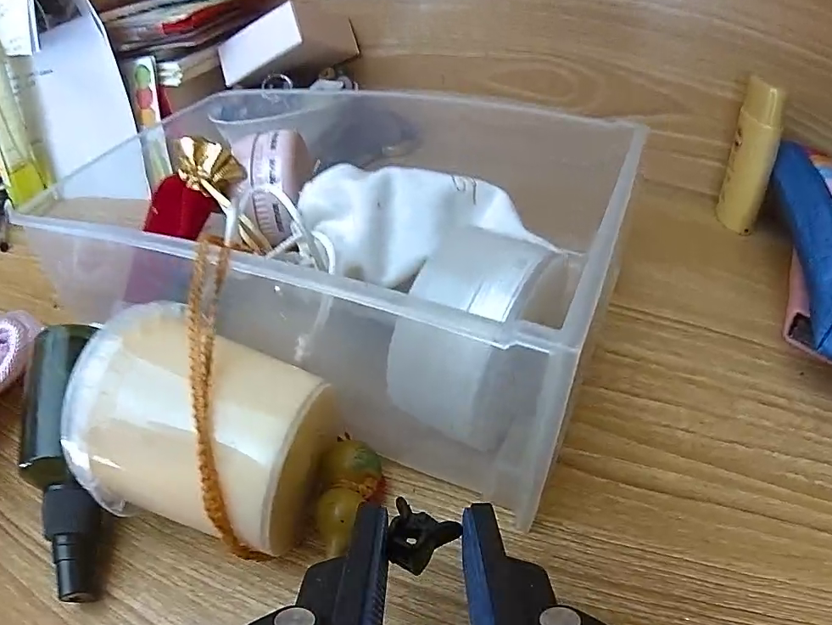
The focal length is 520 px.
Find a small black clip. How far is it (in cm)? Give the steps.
Position in the image: (416, 534)
Edge pixels: (405, 569), (429, 514)
Apparent size = √((429 - 405)² + (569 - 514)²) = 60 px
Real size ≈ 1.4 cm
Distance = focal length · real size / apparent size = 520 · 1.4 / 60 = 12.1 cm
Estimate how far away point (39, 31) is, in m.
0.250
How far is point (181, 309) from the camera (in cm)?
14.3
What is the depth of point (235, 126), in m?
0.290
